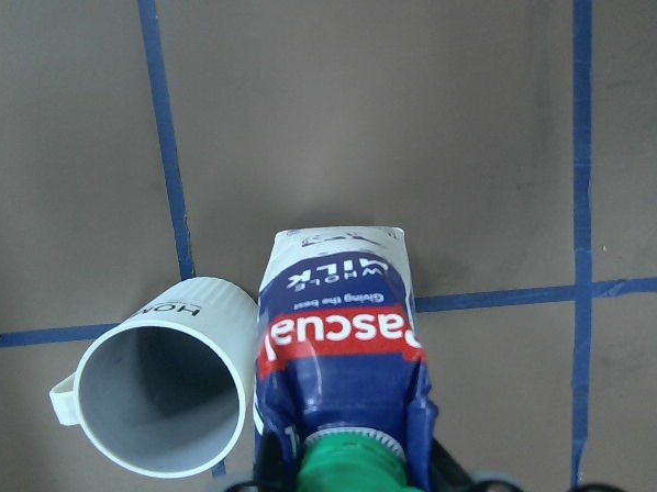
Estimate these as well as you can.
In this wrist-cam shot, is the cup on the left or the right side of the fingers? Left.
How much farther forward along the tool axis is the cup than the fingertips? Approximately 145 millimeters.
